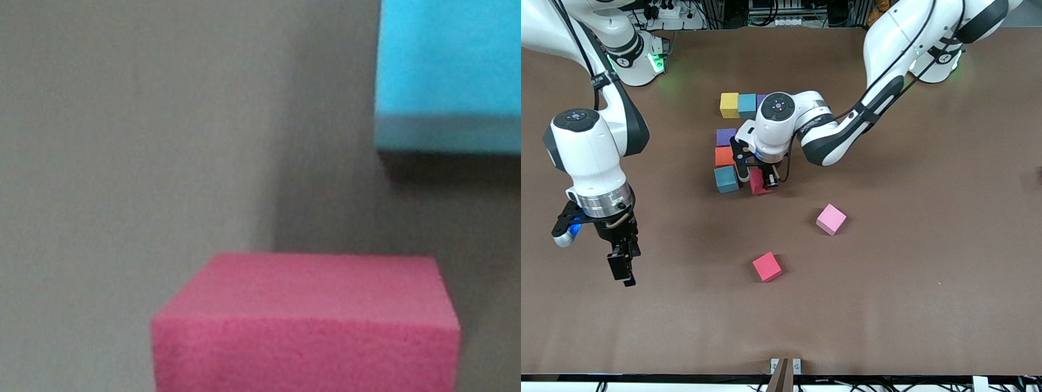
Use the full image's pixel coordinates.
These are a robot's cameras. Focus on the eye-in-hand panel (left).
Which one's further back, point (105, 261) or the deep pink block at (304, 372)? point (105, 261)
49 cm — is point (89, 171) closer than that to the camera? Yep.
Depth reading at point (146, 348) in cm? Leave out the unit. 22.6
